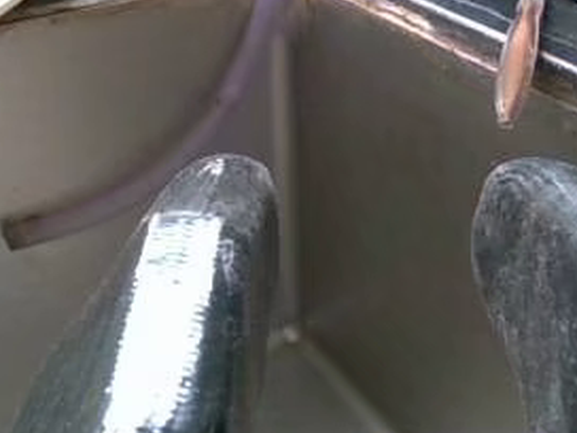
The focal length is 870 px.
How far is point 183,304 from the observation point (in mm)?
67

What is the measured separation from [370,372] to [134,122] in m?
0.172

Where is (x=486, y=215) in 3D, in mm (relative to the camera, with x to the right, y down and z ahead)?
(23, 0, 101)

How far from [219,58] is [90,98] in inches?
2.54

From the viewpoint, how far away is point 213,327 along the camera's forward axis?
0.215 ft

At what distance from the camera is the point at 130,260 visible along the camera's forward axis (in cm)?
7.4

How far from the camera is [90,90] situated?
380 mm

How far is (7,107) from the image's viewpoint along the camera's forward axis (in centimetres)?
36.5

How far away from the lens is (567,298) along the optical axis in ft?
0.247

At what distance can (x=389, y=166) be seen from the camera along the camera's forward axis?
36.8 centimetres

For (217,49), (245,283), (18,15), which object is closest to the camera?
(245,283)

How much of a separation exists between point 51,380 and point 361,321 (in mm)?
375

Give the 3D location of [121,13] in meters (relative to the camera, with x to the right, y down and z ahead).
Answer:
(-0.073, -0.089, 0.371)

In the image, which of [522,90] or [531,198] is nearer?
[531,198]

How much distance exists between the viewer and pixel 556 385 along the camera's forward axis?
0.256ft

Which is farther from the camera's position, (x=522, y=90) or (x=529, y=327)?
(x=522, y=90)

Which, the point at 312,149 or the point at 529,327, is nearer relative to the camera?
the point at 529,327

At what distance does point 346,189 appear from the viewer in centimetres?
40.6

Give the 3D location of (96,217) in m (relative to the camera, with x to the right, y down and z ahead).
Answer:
(-0.090, 0.000, 0.409)

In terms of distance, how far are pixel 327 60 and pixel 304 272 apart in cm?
13.3

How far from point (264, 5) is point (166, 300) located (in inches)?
13.58

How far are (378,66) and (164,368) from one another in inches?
11.92

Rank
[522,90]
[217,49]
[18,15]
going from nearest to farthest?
[522,90]
[18,15]
[217,49]
